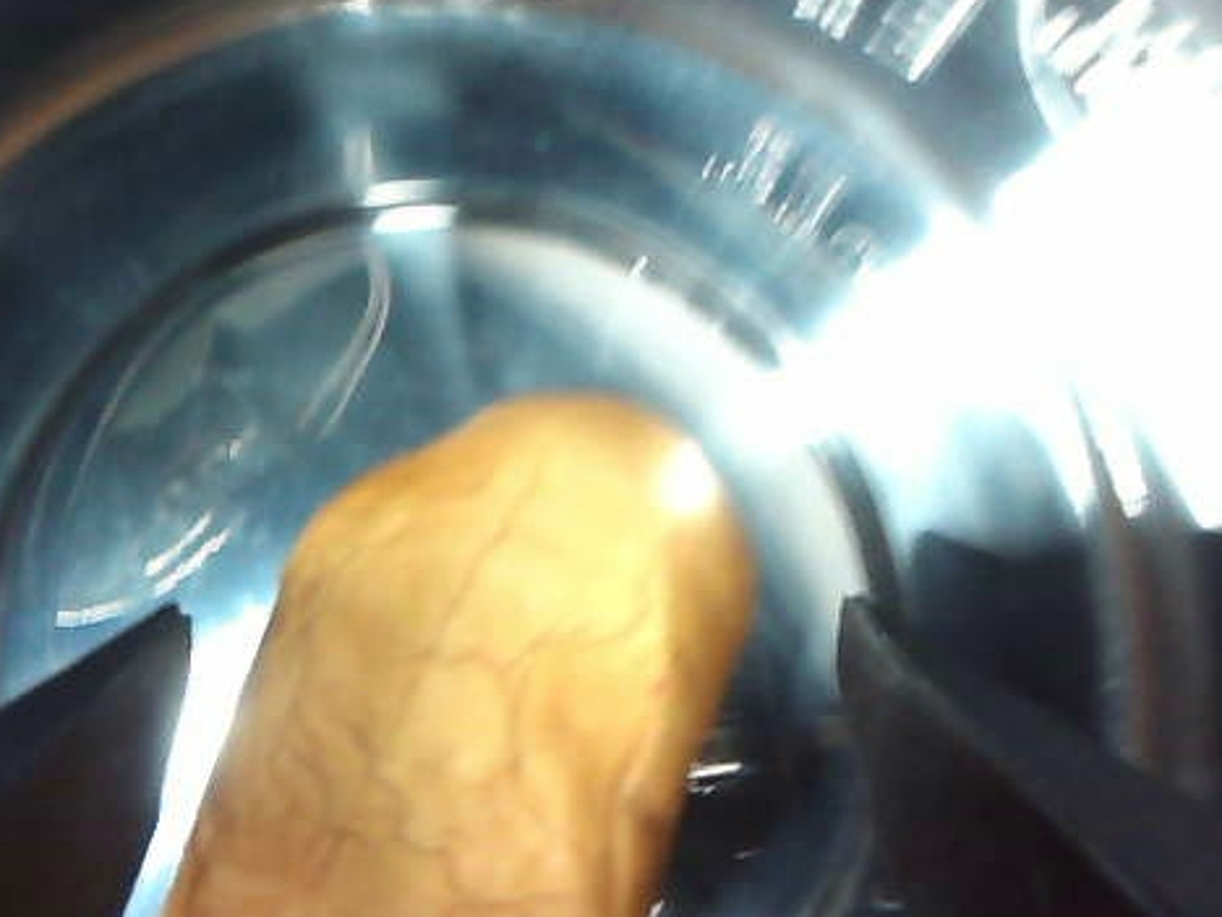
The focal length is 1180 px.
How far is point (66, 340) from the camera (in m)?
0.178
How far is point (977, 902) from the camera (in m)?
0.097
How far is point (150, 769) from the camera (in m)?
0.112
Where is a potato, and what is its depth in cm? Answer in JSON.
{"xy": [484, 693], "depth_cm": 10.7}
